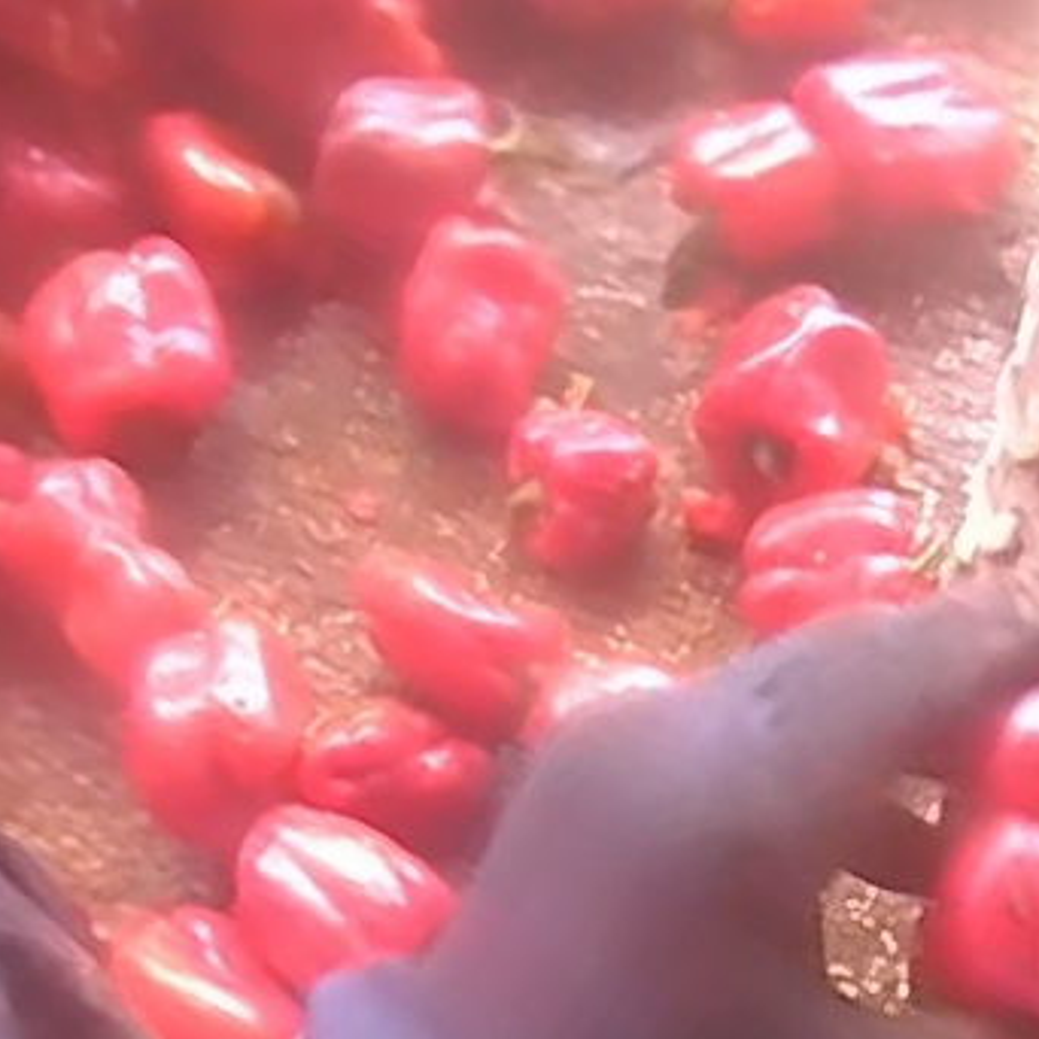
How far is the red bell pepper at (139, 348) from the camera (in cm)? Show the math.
Opposite edges: (136, 241), (136, 458)
True size: about 10.8 cm
Apparent size = 458 - 241 = 217 px
Focal length: about 1690 px
Depth = focal length * true size / apparent size = 1690 * 10.8 / 217 = 84.1 cm
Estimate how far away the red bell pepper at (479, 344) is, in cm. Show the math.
Opposite edges: (477, 219), (479, 445)
True size: about 11.2 cm
Apparent size = sqrt((479 - 477)^2 + (445 - 219)^2) = 226 px
Depth = focal length * true size / apparent size = 1690 * 11.2 / 226 = 83.8 cm
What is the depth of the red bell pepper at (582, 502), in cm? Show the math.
Opposite edges: (582, 408), (582, 580)
True size: about 8.3 cm
Apparent size = 580 - 408 = 172 px
Depth = focal length * true size / apparent size = 1690 * 8.3 / 172 = 81.6 cm
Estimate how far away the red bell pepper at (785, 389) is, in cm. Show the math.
Opposite edges: (796, 285), (796, 500)
True size: about 10.3 cm
Apparent size = 500 - 285 = 215 px
Depth = focal length * true size / apparent size = 1690 * 10.3 / 215 = 81.0 cm
